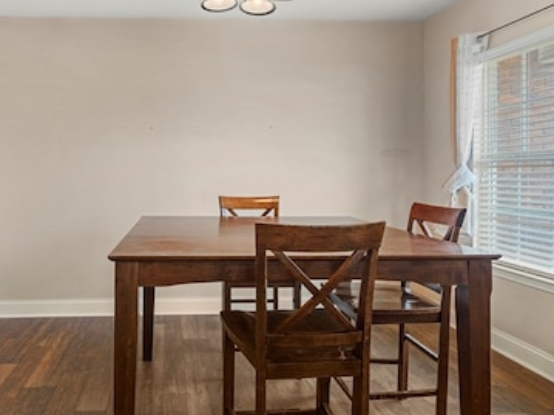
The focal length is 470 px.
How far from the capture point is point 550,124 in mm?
3116

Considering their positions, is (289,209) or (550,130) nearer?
(550,130)

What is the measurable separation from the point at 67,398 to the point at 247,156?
7.65ft

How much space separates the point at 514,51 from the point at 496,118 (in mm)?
452

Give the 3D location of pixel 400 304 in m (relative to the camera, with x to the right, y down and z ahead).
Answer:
(0.54, 0.43, 2.33)

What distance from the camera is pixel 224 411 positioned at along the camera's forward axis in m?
1.97

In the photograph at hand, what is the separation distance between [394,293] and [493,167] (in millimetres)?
1553

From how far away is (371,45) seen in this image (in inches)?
165

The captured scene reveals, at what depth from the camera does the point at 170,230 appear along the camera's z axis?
7.36 feet

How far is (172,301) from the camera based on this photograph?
393cm

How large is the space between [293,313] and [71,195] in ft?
8.83

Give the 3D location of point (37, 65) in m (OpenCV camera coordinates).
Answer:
(-1.96, -1.17, 3.57)

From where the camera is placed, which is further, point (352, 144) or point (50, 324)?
point (352, 144)

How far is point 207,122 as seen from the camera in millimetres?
3928

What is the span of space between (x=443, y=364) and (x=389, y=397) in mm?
272

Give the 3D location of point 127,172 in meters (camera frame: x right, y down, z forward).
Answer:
(-1.25, -0.29, 3.80)

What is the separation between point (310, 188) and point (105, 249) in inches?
71.2

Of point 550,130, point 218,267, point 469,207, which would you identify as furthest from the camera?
point 469,207

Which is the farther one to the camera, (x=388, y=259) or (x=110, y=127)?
(x=110, y=127)

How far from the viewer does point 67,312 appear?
12.2 feet

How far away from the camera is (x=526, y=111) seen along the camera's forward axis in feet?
10.8

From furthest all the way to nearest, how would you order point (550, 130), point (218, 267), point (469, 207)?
1. point (469, 207)
2. point (550, 130)
3. point (218, 267)

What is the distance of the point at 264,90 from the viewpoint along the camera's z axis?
4018 mm
